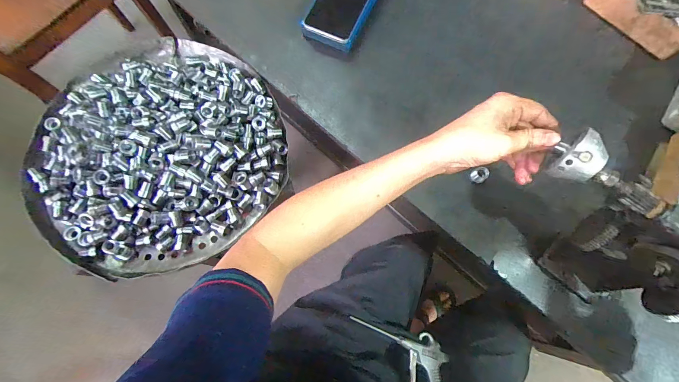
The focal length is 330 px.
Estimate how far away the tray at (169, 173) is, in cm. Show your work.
Edge pixels: (22, 163), (287, 163)
Real size ≈ 40.3 cm
Size in pixels = 287 − 22 = 265 px
Distance = focal length × real size ÷ size in pixels = 330 × 40.3 ÷ 265 = 50.2 cm
